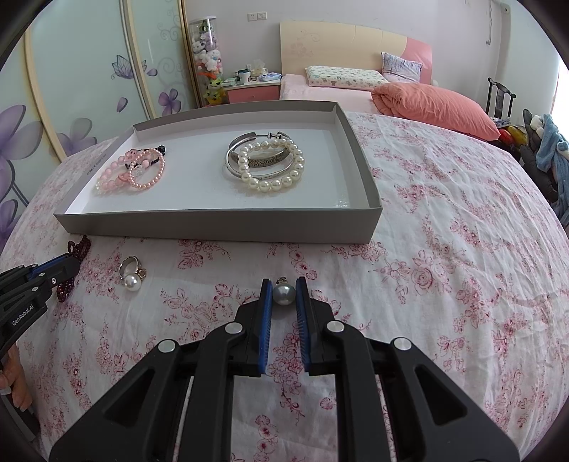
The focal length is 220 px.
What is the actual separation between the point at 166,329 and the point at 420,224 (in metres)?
0.200

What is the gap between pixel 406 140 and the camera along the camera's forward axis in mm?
249

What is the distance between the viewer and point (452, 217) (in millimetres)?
159

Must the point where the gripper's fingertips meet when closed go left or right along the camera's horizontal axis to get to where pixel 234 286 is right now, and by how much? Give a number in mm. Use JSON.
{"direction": "left", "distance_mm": 32}

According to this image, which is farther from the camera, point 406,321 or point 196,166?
point 196,166

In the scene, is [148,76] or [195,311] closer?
[195,311]

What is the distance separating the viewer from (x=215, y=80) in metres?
1.581

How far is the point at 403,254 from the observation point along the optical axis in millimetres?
139

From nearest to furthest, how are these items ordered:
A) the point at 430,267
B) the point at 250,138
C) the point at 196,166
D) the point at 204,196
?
1. the point at 430,267
2. the point at 204,196
3. the point at 196,166
4. the point at 250,138

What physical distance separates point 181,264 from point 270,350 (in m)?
0.085

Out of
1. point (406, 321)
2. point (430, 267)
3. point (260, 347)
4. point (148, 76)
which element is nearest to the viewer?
point (260, 347)

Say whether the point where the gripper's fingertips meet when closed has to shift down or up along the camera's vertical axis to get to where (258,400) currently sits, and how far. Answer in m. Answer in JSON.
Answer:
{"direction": "down", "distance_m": 0.051}

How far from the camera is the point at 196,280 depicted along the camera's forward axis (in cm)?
13.4

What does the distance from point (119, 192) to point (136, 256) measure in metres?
0.116

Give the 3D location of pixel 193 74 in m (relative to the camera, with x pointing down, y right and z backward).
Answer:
(-1.531, -0.891, -1.616)

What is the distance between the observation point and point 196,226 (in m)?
0.138

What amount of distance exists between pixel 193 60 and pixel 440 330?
244.0 centimetres

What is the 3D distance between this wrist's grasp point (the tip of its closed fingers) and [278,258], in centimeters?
2.4

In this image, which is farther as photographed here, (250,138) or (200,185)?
(250,138)

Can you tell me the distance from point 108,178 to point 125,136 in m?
0.089

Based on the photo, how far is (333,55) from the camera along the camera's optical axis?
4.786 feet

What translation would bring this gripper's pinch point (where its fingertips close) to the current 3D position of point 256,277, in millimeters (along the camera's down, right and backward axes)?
(-7, -18, -6)

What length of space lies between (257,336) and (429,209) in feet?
0.585

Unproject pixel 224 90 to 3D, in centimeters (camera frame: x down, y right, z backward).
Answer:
(-125.0, -53.3, -161.5)

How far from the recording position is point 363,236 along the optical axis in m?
0.138

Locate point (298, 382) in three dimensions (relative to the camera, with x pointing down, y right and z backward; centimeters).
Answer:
(7.8, 0.7, -9.4)

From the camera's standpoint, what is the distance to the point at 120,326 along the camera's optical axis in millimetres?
110
